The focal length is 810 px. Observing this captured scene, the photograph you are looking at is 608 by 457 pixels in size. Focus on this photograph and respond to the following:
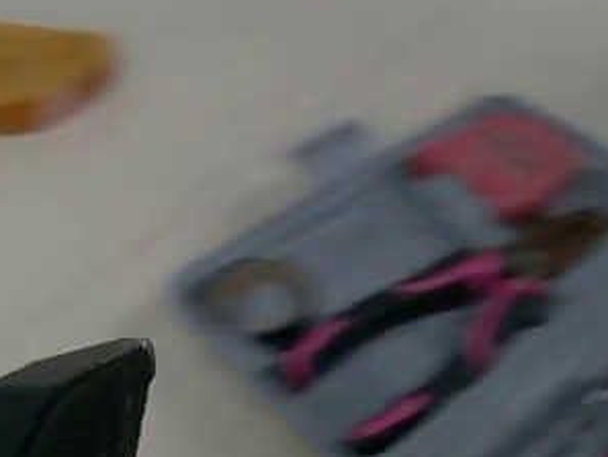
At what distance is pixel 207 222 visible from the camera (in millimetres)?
369

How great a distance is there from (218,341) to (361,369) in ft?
0.18

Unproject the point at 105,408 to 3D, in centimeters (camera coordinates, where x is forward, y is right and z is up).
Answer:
(8.4, -2.1, -1.9)

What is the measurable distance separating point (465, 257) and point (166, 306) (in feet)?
0.40

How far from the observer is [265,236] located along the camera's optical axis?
1.116 feet

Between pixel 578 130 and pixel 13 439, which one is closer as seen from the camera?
pixel 13 439

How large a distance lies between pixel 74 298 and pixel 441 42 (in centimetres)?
26.0

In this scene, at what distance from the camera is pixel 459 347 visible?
0.29 metres

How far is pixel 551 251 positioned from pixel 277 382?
12.5 cm

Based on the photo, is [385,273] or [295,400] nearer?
[295,400]

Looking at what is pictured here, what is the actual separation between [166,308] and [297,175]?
0.08m

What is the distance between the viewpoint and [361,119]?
422 mm

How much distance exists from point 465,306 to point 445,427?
60 millimetres

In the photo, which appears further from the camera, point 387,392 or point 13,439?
point 387,392

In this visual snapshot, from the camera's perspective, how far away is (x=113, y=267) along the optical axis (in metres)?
0.35

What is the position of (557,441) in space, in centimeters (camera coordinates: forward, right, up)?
(26.2, 8.5, -7.1)

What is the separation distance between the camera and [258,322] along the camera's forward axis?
309 millimetres

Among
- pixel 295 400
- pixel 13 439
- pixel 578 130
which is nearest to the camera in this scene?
pixel 13 439

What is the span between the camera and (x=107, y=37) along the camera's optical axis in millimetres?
461

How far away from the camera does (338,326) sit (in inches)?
11.77

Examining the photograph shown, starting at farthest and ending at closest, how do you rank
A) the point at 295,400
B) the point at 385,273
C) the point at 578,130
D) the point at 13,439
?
the point at 578,130 > the point at 385,273 > the point at 295,400 > the point at 13,439

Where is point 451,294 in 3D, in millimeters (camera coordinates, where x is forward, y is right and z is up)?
(310, 57, -25)

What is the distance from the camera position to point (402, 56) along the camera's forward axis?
46.7cm
